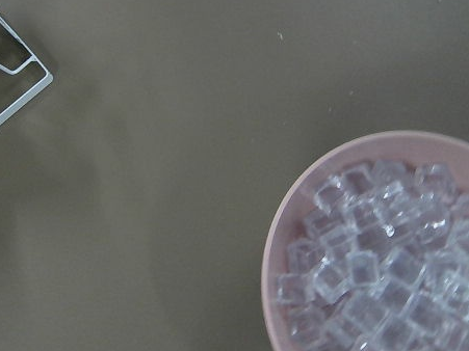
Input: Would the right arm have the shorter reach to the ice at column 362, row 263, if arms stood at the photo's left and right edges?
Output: Yes
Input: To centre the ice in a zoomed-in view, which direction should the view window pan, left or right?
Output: Right
